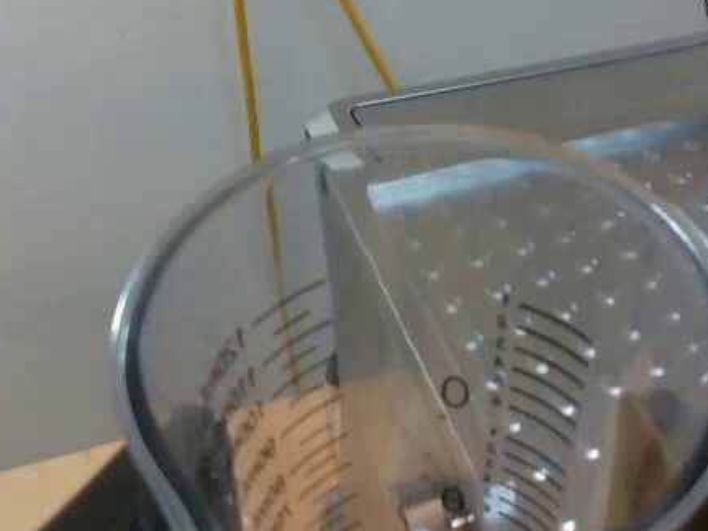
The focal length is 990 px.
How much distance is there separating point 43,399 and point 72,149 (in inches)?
14.80

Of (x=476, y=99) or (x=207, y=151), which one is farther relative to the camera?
(x=207, y=151)

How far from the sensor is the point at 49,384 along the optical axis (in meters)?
1.311

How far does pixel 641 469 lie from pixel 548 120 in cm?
32.0

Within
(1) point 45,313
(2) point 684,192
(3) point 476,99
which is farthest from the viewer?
(1) point 45,313

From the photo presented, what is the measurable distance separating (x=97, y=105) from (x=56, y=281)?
0.802 ft

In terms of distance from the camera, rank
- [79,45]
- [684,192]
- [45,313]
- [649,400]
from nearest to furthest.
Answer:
[649,400] → [684,192] → [79,45] → [45,313]

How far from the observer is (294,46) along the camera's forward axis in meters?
1.100

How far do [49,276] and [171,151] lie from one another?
0.221 metres

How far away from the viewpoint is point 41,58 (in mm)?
1045

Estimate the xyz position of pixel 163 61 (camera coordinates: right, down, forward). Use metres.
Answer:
(-0.205, -0.219, 1.076)

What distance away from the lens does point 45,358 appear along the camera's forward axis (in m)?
1.284

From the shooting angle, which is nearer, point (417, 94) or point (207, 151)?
point (417, 94)

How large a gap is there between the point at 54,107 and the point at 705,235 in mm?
873

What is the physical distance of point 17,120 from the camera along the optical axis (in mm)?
1081

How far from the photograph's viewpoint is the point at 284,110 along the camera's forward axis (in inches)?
45.21

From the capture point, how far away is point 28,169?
1.120 metres

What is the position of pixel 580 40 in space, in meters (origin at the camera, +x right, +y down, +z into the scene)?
(0.274, -0.272, 1.189)

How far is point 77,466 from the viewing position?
0.708 m

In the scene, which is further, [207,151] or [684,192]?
[207,151]

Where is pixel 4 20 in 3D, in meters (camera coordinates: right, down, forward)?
(-0.348, -0.245, 1.010)

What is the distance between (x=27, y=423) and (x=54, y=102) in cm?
47.7

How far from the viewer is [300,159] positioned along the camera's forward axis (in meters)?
0.106
